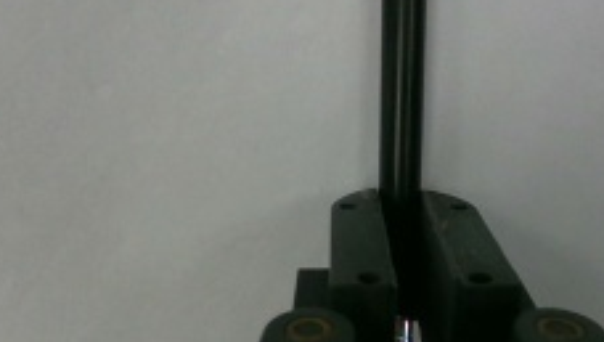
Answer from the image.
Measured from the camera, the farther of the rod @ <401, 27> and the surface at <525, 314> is the rod @ <401, 27>.
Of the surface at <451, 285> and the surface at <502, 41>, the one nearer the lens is the surface at <451, 285>.
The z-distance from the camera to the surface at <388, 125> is 97 mm.
